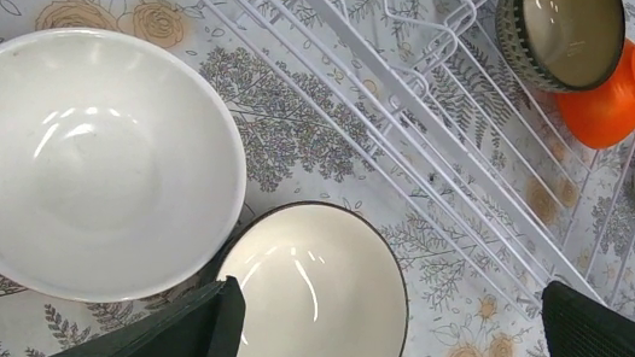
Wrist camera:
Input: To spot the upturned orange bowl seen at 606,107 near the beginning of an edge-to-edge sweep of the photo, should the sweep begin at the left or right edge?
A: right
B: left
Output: A: right
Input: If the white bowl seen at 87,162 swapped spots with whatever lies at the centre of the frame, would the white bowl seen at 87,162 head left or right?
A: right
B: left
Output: A: right
